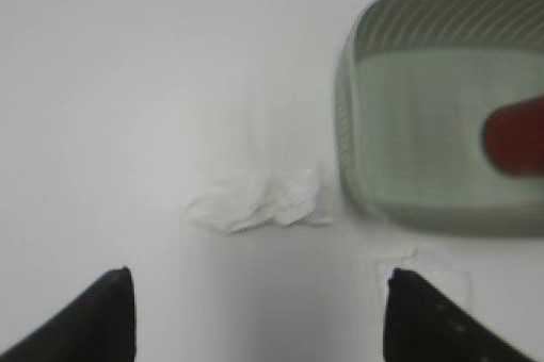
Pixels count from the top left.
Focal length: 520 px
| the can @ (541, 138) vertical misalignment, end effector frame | down 27 mm |
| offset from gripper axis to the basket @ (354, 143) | right 73 mm and down 43 mm |
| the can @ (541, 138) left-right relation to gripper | right |
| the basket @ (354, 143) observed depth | 387 mm |
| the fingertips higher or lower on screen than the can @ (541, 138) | lower |
